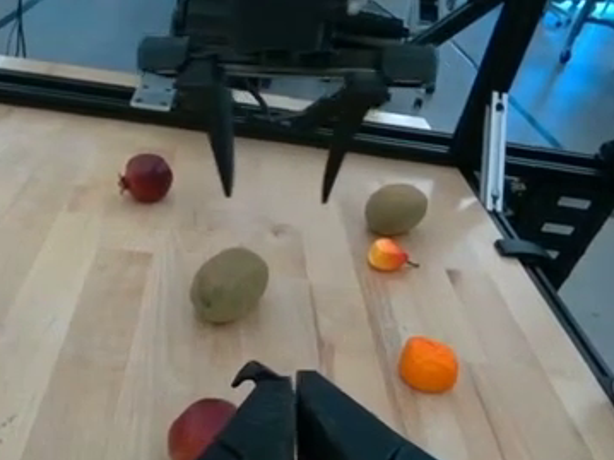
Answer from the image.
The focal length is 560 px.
Q: Which side of the olive-brown oval fruit near (395, 209) would I tap, left or right as seen in the image, to move it closer to the red fruit near (149, 175)?
A: right
Q: If every pixel's y is replaced by the image height minus y, which side of the olive-brown oval fruit near (395, 209) does the red fruit near (149, 175) land on, left or right?
A: left
